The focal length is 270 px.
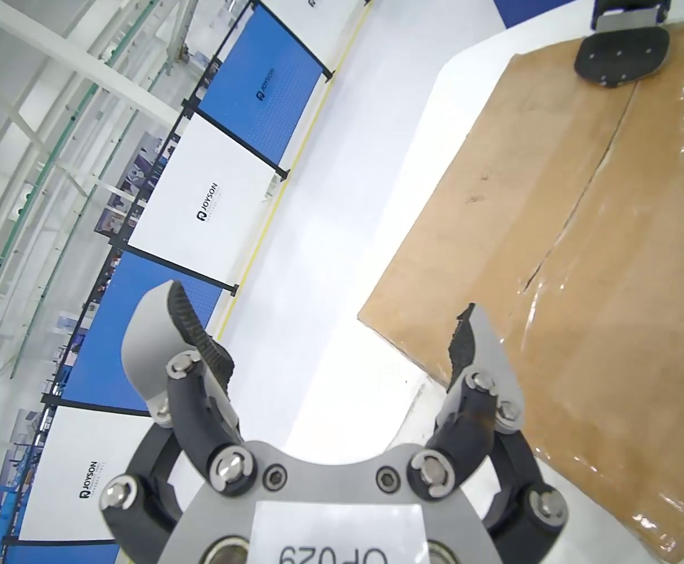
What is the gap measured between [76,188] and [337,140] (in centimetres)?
744.9

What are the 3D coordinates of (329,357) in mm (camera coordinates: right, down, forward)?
(-22, 141, 495)

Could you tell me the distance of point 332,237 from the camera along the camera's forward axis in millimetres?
1860

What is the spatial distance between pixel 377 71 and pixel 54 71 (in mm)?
7159

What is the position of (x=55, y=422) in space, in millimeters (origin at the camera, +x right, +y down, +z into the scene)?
(-2327, 1132, 1847)

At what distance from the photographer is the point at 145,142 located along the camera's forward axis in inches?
307.36

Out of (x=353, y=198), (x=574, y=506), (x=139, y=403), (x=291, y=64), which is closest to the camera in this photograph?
(x=574, y=506)

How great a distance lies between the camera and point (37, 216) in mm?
5287

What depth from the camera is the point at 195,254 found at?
2524mm

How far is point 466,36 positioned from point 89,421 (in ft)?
13.315

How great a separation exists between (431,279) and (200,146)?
289.2cm

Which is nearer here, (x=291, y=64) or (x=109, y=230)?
(x=291, y=64)

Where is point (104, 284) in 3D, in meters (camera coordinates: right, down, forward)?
(-2.082, 0.016, 2.171)

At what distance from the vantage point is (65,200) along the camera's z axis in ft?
19.128

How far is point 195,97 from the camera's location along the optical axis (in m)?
2.350

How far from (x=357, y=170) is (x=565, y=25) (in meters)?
1.623

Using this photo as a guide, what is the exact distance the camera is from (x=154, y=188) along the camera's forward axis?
2.270 m

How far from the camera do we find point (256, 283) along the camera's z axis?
244.4cm

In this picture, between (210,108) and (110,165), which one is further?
(110,165)

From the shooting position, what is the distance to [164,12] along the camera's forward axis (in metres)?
5.974

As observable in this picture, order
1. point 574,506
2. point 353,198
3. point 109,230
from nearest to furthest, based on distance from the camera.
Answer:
point 574,506 < point 353,198 < point 109,230

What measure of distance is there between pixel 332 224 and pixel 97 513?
10.921 feet
